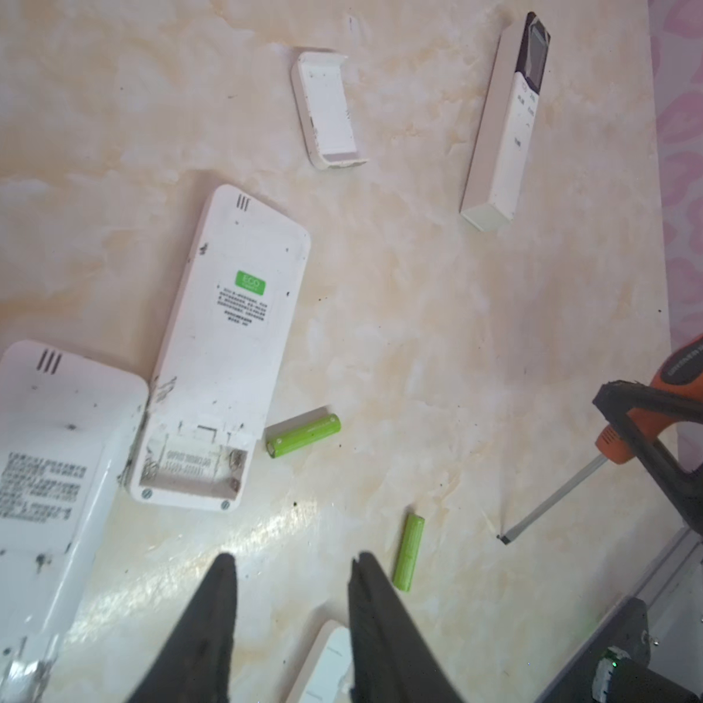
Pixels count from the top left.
Does the face-down white remote seen at (231, 341) measure more than 12 centimetres in width? (Y/N)
Answer: N
To end up at the face-down white remote seen at (231, 341), should the green battery seen at (408, 550) be nudged left or right?
Answer: left
I need the image direction: is the face-down white remote seen at (231, 341) up or down from the green battery seen at (408, 550) in this shot?
Answer: up
